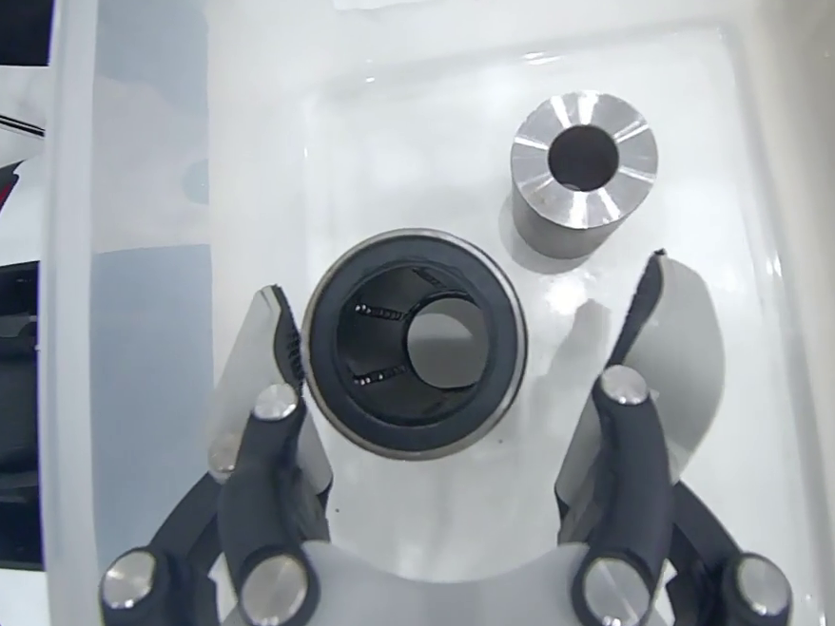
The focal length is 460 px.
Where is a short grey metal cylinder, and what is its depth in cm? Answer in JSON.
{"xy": [584, 153], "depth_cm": 12.2}
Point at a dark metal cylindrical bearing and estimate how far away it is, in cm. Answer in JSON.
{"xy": [416, 334], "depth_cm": 16.5}
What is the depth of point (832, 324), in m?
0.141
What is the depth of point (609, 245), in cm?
16.6
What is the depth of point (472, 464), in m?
0.164
